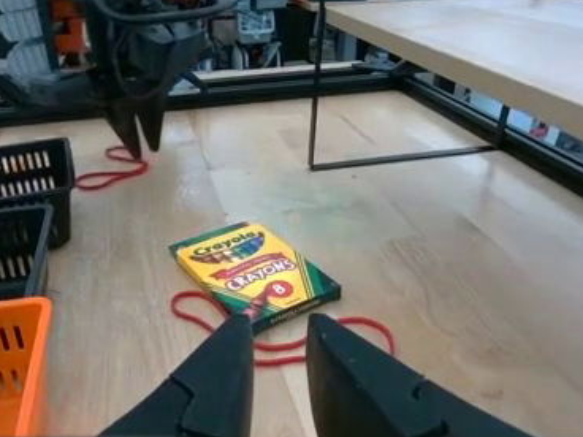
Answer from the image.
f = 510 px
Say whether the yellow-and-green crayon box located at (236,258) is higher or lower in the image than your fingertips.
Higher
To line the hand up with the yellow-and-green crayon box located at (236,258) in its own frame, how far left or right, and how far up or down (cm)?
left 0.4 / down 7.8
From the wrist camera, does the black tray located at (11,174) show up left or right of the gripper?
left
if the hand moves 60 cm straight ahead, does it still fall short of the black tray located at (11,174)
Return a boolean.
False
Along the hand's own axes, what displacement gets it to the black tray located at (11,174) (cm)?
left 20.1 / down 4.3 / forward 34.7
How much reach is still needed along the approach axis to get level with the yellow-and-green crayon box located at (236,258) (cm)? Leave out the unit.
23.5
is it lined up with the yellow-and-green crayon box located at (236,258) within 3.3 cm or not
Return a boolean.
False
